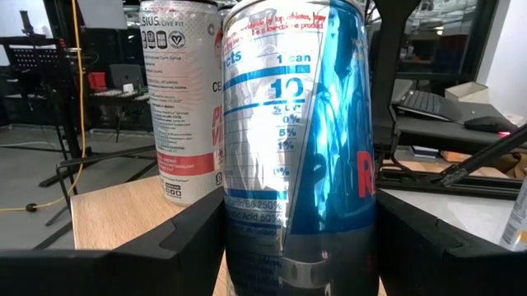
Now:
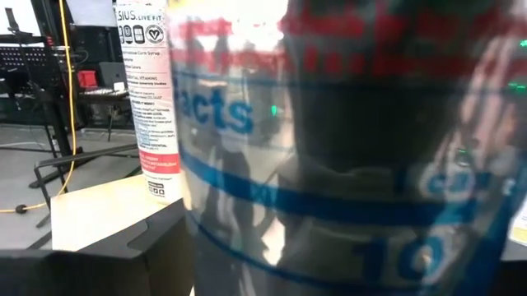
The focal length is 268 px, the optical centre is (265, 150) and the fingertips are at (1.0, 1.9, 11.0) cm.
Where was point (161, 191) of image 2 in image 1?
[178, 193]
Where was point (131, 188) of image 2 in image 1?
[147, 189]
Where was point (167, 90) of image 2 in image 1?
[187, 94]
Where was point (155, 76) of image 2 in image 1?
[176, 81]
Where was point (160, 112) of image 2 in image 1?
[179, 115]
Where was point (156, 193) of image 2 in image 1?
[173, 194]
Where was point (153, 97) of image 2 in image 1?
[173, 100]
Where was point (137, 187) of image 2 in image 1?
[152, 188]
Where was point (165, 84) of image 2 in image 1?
[185, 88]
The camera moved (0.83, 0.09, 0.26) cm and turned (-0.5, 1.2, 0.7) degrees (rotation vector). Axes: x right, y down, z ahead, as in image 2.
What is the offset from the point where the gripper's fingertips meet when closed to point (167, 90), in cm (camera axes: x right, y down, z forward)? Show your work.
Match in image 1: (187, 94)
Lens distortion: small
Without the rotation = (187, 94) rotated by (0.5, -1.2, -0.7) degrees = (180, 92)
Disparity in x = 180 - 167 = 13 px
Pixels from centre = 180 - 265 = -85 px
Depth = (focal length * move right - pixels from centre * move ahead) / disparity = (268 * 0.83 - (-85) * 0.26) / 13 = (222.44 - (-22.1)) / 13 = 244.54 / 13 = 18.8 cm
Right of the camera = (x - centre x) * depth / focal length = (167 - 265) * 18.8 / 268 = -6.9 cm
Down from the camera = (y - centre y) * depth / focal length = (90 - 150) * 18.8 / 268 = -4.2 cm
Offset = (right, down, depth) - fingertips = (-6.9, -4.2, 18.8) - (1.0, 1.9, 11.0) = (-7.9, -6.1, 7.8) cm
Would closing now pinch that exact spot? no
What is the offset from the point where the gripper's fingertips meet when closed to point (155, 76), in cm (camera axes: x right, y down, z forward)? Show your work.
Match in image 1: (176, 81)
Lens distortion: small
Without the rotation = (176, 81) rotated by (0.5, -1.2, -0.7) degrees = (169, 79)
Disparity in x = 169 - 155 = 14 px
Pixels from centre = 169 - 265 = -96 px
Depth = (focal length * move right - pixels from centre * move ahead) / disparity = (268 * 0.83 - (-96) * 0.26) / 14 = (222.44 - (-24.96)) / 14 = 247.4 / 14 = 17.7 cm
Right of the camera = (x - centre x) * depth / focal length = (155 - 265) * 17.7 / 268 = -7.3 cm
Down from the camera = (y - centre y) * depth / focal length = (76 - 150) * 17.7 / 268 = -4.9 cm
Offset = (right, down, depth) - fingertips = (-7.3, -4.9, 17.7) - (1.0, 1.9, 11.0) = (-8.3, -6.8, 6.7) cm
Would closing now pinch that exact spot? no
